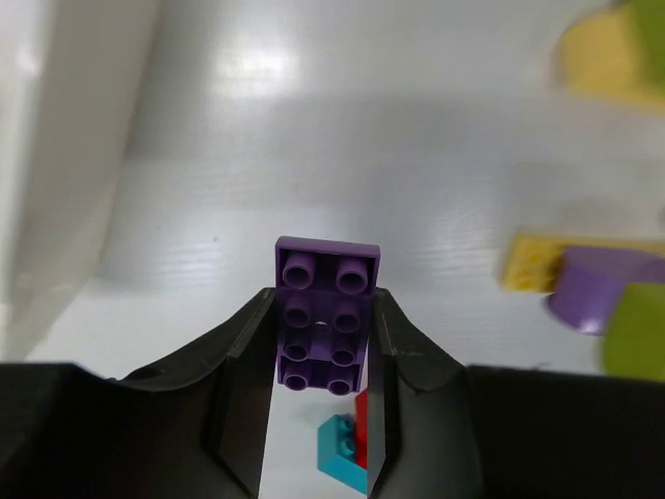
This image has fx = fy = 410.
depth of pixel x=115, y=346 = 248 millimetres.
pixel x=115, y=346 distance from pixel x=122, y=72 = 166 millimetres.
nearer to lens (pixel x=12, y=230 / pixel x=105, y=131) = Pixel x=12, y=230.
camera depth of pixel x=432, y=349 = 89 millimetres.
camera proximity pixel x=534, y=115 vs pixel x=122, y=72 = Pixel x=122, y=72.
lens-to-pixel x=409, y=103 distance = 189 millimetres.
